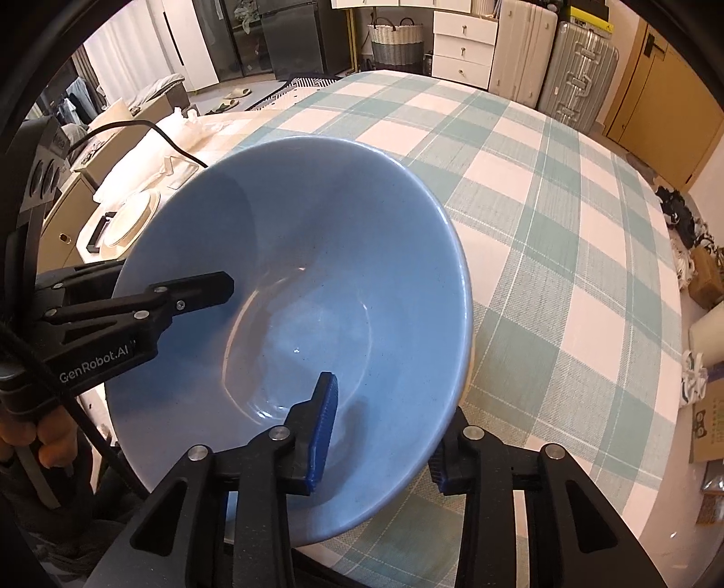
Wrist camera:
Give me the depth of point (x=304, y=246). Give it in mm.
166
Tell me whether point (x=286, y=104) is closer to the camera than point (x=325, y=520).
no
Distance of point (x=306, y=413) from the lens in mm?
89
Along the viewing direction, how far away is point (x=428, y=100) in mm?
401
